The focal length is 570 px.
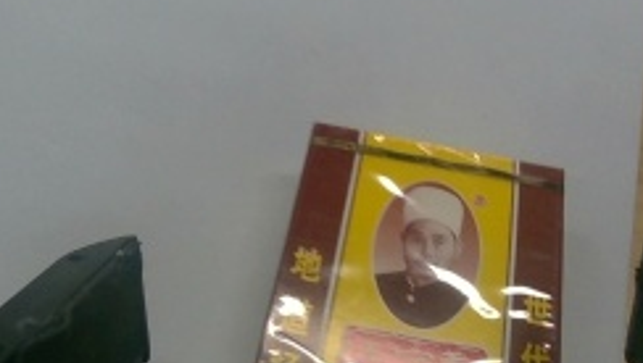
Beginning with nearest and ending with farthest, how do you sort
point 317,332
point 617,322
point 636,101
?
point 317,332 < point 617,322 < point 636,101

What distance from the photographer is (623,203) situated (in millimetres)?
154

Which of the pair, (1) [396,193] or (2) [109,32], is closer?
(1) [396,193]

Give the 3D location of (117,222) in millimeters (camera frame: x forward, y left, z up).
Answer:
(147, 52, -11)

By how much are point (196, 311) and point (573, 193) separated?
0.10 m

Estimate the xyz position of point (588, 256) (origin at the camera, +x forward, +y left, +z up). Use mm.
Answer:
(146, -70, -20)

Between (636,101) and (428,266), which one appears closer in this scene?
(428,266)

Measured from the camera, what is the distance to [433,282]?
0.12m

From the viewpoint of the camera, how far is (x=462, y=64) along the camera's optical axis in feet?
0.57

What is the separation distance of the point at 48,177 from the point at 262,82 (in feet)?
0.21

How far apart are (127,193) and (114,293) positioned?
0.07 m

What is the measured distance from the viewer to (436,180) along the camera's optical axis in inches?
5.02

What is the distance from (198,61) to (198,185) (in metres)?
0.04

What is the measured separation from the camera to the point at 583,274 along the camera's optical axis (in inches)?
5.65

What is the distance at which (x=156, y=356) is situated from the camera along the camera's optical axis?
5.13 inches

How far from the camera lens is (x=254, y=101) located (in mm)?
165

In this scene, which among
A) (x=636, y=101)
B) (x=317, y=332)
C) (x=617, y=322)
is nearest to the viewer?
(x=317, y=332)

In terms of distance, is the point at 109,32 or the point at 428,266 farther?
the point at 109,32

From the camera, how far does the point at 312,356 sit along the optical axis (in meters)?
0.11

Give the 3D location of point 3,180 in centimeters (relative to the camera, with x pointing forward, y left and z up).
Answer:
(15.2, 8.3, 0.0)

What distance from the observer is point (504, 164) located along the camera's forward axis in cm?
13.0

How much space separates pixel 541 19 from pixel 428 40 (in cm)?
3.8

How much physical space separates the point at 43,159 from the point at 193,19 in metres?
0.06
